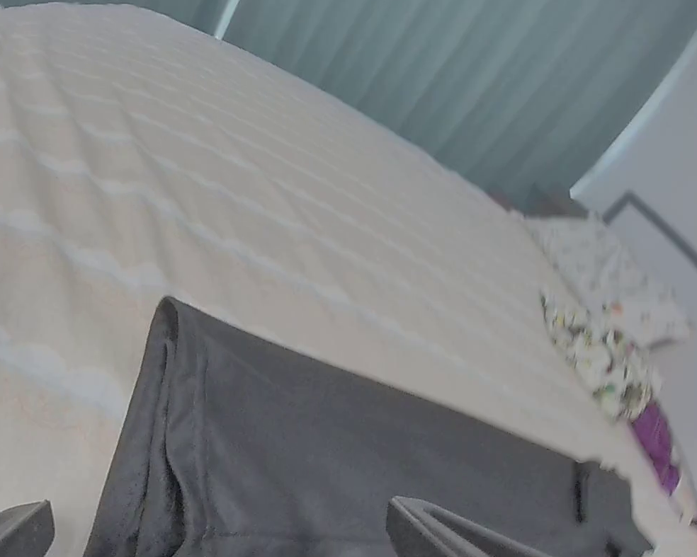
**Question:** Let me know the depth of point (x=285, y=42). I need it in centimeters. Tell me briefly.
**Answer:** Point (x=285, y=42) lies at roughly 137.2 cm from the camera.

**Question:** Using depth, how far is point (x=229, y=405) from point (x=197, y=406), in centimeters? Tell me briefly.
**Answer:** The estimated distance from point (x=197, y=406) to point (x=229, y=405) is 1.6 cm.

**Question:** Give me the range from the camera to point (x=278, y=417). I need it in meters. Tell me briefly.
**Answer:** Point (x=278, y=417) appears at a camera distance of 0.165 m.

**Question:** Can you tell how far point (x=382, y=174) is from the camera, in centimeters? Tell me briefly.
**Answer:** From the lens, point (x=382, y=174) is about 70.7 cm away.

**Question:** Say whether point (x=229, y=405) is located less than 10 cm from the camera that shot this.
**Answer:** no

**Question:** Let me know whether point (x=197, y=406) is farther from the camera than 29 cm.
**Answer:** no

